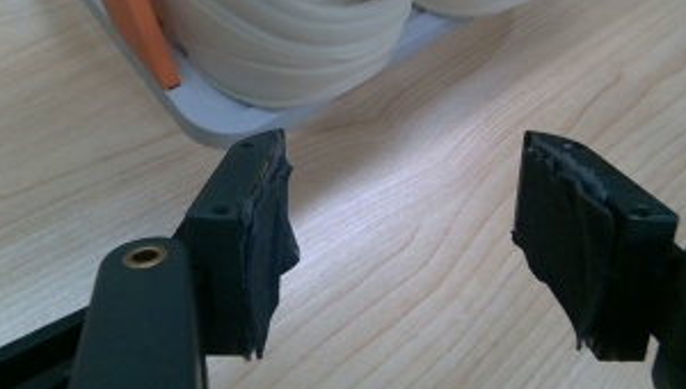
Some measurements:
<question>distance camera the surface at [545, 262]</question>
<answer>Maybe 9.6 cm.</answer>
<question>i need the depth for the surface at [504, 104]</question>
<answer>It's roughly 23.2 cm from the lens.</answer>
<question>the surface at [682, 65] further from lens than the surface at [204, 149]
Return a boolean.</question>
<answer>True</answer>
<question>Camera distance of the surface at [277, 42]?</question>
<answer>Looks like 15.6 cm.</answer>
